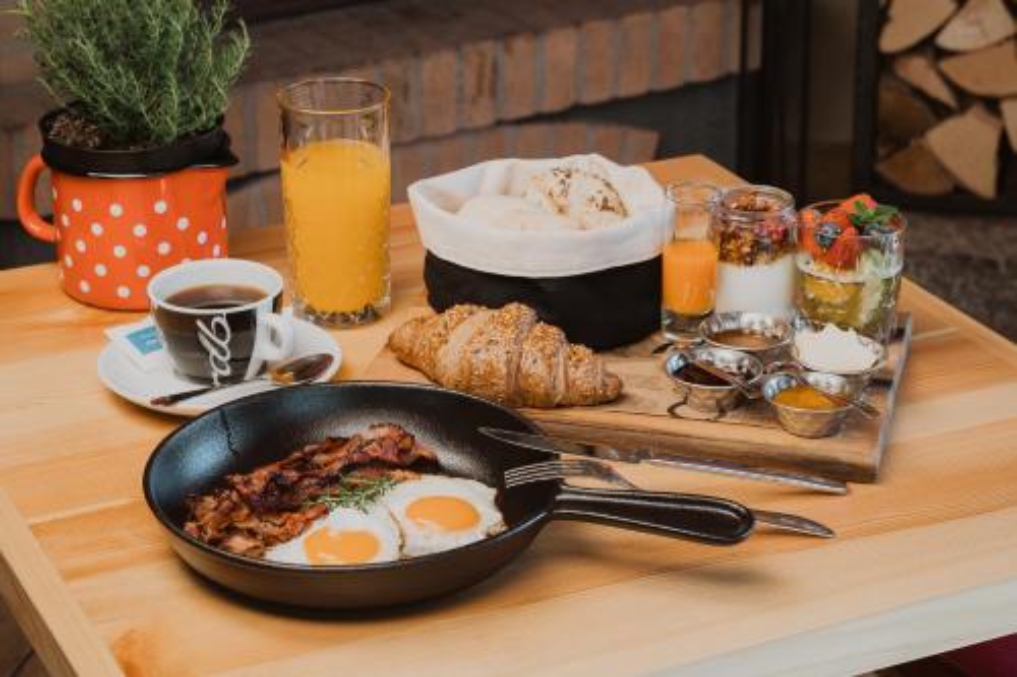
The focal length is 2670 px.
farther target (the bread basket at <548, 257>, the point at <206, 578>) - The bread basket at <548, 257>
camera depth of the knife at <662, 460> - 1.5 meters
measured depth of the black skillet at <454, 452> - 1.6 meters
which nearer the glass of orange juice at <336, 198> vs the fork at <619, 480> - The fork
